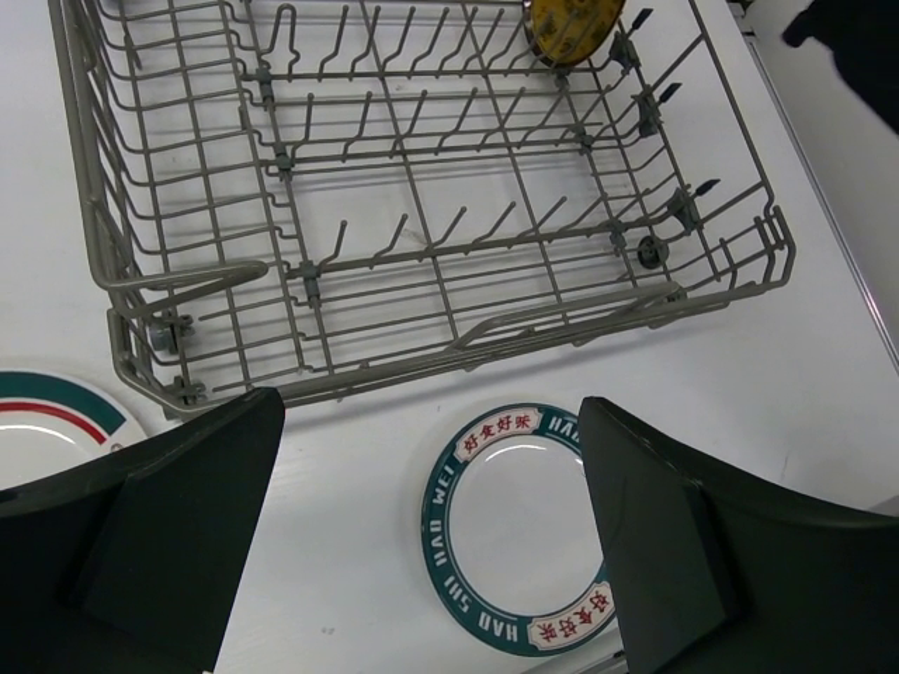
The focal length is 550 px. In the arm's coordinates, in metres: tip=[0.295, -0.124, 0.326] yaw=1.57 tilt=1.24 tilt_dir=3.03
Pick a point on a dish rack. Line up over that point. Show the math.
Dish rack: at (354, 197)
Going straight down, the gripper lands at: (321, 487)
Error right in the picture ≈ 0.006 m
Error up in the picture ≈ 0.254 m
Picture right, in the arm's axes = (cos(yaw), sin(yaw)) = (cos(1.57), sin(1.57)) = (0.001, 1.000)
Picture up, in the arm's axes = (-sin(yaw), cos(yaw)) = (-1.000, 0.001)
Move = error right · picture right + error up · picture up = 0.006 · (0.001, 1.000) + 0.254 · (-1.000, 0.001) = (-0.254, 0.006) m
Target = tip + move = (0.295, -0.124) + (-0.254, 0.006) = (0.041, -0.118) m
Length of the move = √((-0.254)² + 0.006²) = 0.254 m
Already lined up (within 0.02 m)? 0.254 ≥ 0.02, so no
